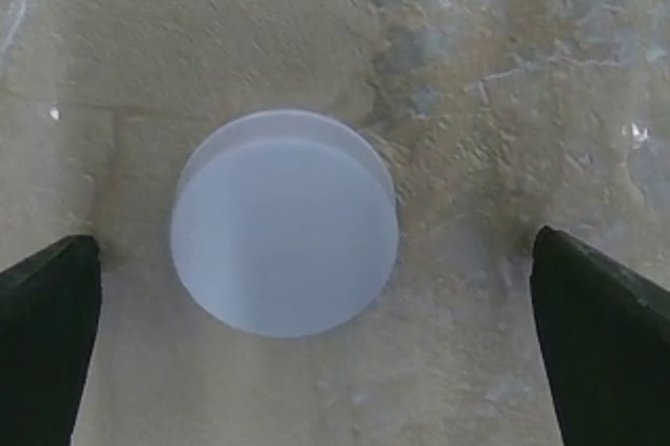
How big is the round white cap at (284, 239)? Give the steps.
Actual span ≈ 4.0 cm
Edges: (284, 112), (284, 336)
Span in the image = 336 - 112 = 224 px
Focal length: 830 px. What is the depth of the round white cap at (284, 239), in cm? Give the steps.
Distance = focal length · actual span / span in the image = 830 · 4.0 / 224 = 14.8 cm
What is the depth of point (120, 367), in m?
0.163
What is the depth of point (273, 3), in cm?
13.3
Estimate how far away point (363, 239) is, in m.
0.139
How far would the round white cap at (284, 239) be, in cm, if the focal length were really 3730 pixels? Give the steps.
Distance = focal length · actual span / span in the image = 3730 · 4.0 / 224 = 66.6 cm
